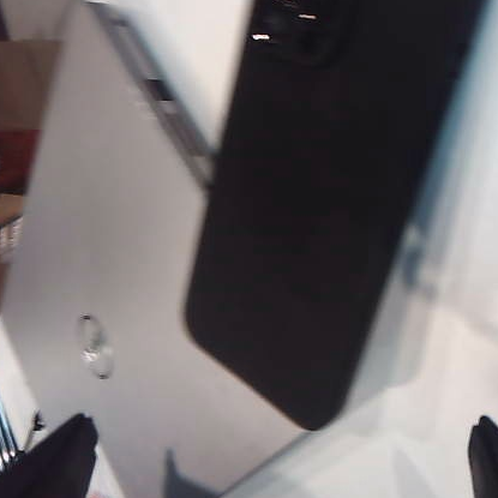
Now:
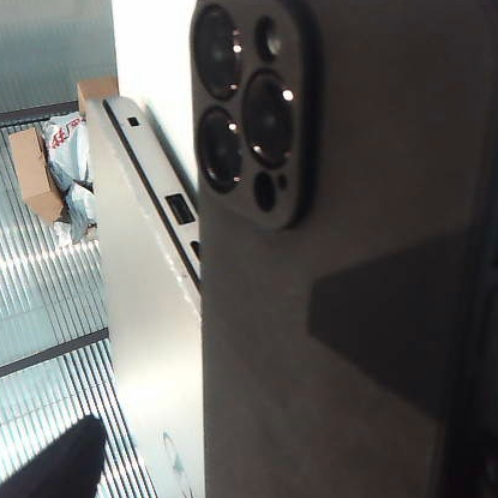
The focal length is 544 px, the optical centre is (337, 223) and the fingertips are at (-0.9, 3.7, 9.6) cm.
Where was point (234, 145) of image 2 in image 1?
[285, 15]
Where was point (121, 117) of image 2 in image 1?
[109, 19]
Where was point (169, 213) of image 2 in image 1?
[150, 91]
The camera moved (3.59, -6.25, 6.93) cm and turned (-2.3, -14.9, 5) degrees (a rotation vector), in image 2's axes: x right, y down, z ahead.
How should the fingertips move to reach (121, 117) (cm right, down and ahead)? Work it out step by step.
Same point in image 1: (109, 19)
Lens distortion: small
Without the rotation = (109, 19) rotated by (2.3, 14.9, -5) degrees = (244, 23)
Shift in x = 244 - 121 = 123 px
Pixels from centre = 244 - 337 = -93 px
Depth = (focal length × move right - pixels from centre × move ahead) / shift = (544 × 3.59 - (-93) × 6.93) / 123 = (1952.96 - (-644.49)) / 123 = 2597.45 / 123 = 21.1 cm
Right of the camera = (x - centre x) × depth / focal length = (121 - 337) × 21.1 / 544 = -8.4 cm
Down from the camera = (y - centre y) × depth / focal length = (117 - 223) × 21.1 / 544 = -4.1 cm
Offset = (right, down, depth) - fingertips = (-8.4, -4.1, 21.1) - (-0.9, 3.7, 9.6) = (-7.5, -7.8, 11.5) cm
Between the fingers? no
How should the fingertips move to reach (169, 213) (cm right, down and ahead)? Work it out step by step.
Same point in image 1: (150, 91)
Lens distortion: small
Without the rotation = (150, 91) rotated by (2.3, 14.9, -5) degrees = (286, 86)
Shift in y = 86 - 213 = -127 px
Pixels from centre = 86 - 223 = -137 px
Depth = (focal length × move down - pixels from centre × move ahead) / shift = (544 × (-6.25) - (-137) × 6.93) / (-127) = (-3400 - (-949.41)) / (-127) = -2450.59 / (-127) = 19.3 cm
Right of the camera = (x - centre x) × depth / focal length = (169 - 337) × 19.3 / 544 = -6.0 cm
Down from the camera = (y - centre y) × depth / focal length = (213 - 223) × 19.3 / 544 = -0.4 cm
Offset = (right, down, depth) - fingertips = (-6.0, -0.4, 19.3) - (-0.9, 3.7, 9.6) = (-5.1, -4.1, 9.7) cm
Between the fingers? no
